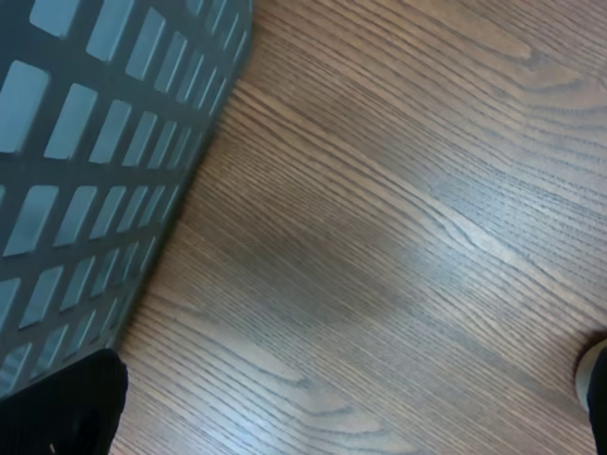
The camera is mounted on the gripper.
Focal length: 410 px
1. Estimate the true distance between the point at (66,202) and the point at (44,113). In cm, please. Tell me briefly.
4.2 centimeters or so.
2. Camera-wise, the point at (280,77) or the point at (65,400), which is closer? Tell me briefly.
It's the point at (65,400).
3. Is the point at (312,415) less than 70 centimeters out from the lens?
Yes
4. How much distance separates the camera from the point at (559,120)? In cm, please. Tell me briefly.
Close to 26.6 centimeters.
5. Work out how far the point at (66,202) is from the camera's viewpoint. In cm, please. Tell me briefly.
The depth is 16.0 centimeters.
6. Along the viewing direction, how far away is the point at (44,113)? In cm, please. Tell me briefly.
Its depth is about 12.9 centimeters.
